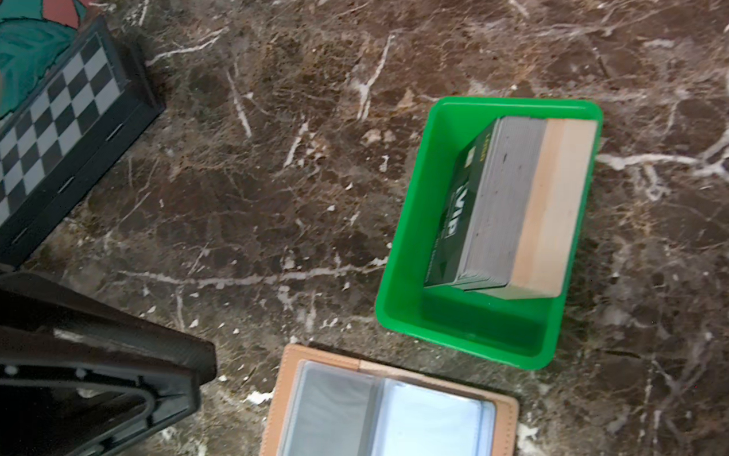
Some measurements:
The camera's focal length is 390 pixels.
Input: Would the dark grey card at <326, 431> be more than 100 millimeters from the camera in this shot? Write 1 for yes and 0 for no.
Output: 1
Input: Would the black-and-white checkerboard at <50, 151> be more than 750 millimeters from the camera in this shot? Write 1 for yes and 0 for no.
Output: 0
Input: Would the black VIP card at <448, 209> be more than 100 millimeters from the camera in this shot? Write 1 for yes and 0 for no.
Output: 1
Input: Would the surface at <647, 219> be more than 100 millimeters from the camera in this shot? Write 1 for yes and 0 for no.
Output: 1
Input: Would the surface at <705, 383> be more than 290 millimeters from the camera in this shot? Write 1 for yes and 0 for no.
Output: 0
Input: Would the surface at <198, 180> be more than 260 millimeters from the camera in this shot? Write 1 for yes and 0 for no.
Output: 1
